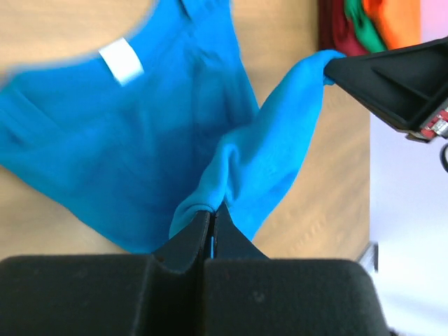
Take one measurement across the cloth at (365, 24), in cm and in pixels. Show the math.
Actual size: about 2.7 cm
Opposite edges: (355, 30), (372, 21)
Apparent size = sqrt((372 - 355)^2 + (30 - 21)^2) = 19 px
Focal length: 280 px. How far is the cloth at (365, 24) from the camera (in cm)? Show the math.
Depth = focal length * actual size / apparent size = 280 * 2.7 / 19 = 39.8 cm
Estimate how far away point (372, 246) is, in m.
0.761
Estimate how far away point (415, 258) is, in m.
0.693
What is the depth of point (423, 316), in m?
0.724
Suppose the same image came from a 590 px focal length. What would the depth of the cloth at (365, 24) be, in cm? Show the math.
Depth = focal length * actual size / apparent size = 590 * 2.7 / 19 = 83.8 cm
